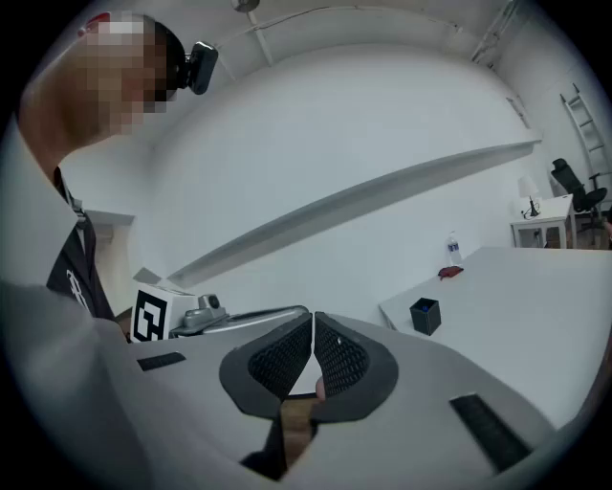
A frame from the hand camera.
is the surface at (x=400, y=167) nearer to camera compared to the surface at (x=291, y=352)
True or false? false
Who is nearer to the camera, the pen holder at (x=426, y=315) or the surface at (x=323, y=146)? pen holder at (x=426, y=315)
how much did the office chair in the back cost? i can't tell what the chair cost from a photo.
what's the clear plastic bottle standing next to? a small red item on the white table
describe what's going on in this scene it's a fisheye view of a plain white room, with dark textured gripper fingers at the bottom and a person wearing a head-mounted device on the left. a white table on the right holds a few small items. further back there's a small desk, an office chair and a ladder.
